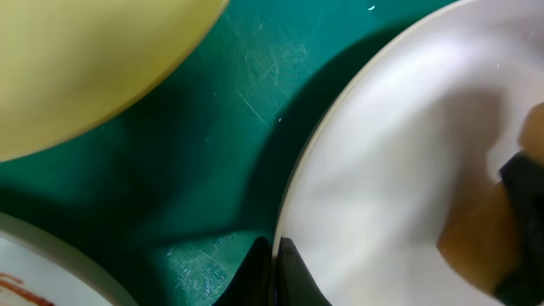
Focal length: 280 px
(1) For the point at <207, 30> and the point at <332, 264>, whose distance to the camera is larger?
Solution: point at <332, 264>
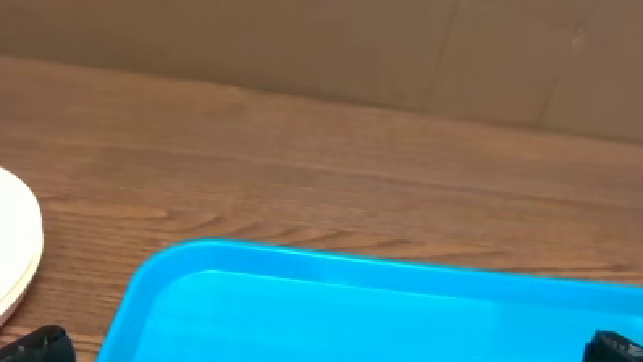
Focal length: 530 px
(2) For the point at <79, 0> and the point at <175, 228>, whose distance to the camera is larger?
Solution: point at <79, 0>
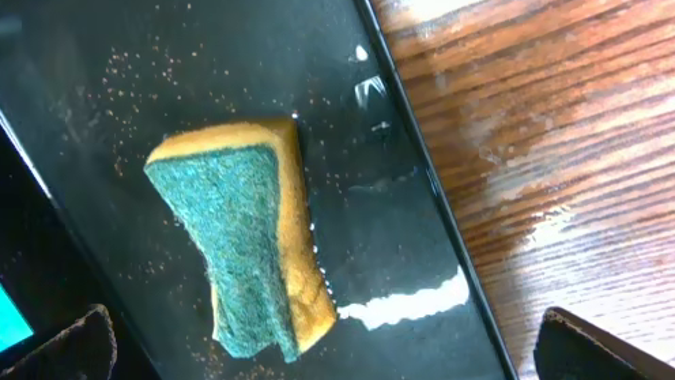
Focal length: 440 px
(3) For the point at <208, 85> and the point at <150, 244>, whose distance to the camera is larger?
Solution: point at <150, 244>
